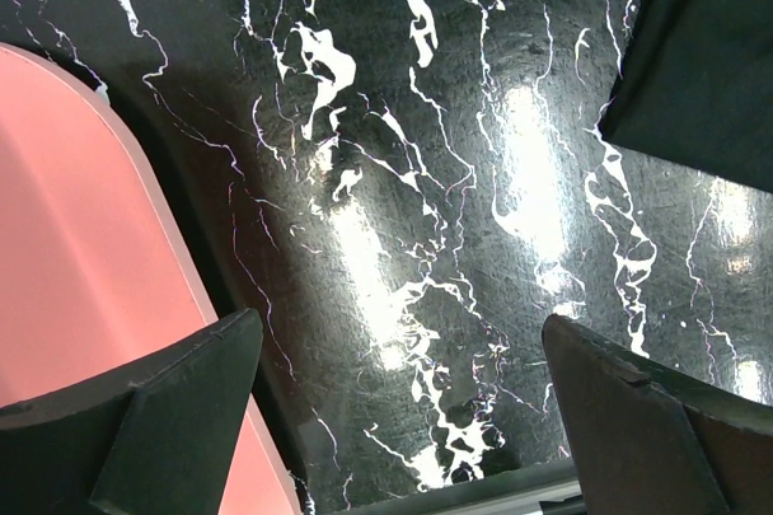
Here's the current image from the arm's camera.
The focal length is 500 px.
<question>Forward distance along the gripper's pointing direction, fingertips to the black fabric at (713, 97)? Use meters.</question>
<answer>0.16 meters</answer>
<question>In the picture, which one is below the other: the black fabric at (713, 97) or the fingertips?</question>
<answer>the fingertips</answer>
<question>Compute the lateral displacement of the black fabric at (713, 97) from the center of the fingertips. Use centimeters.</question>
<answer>16 centimeters right</answer>
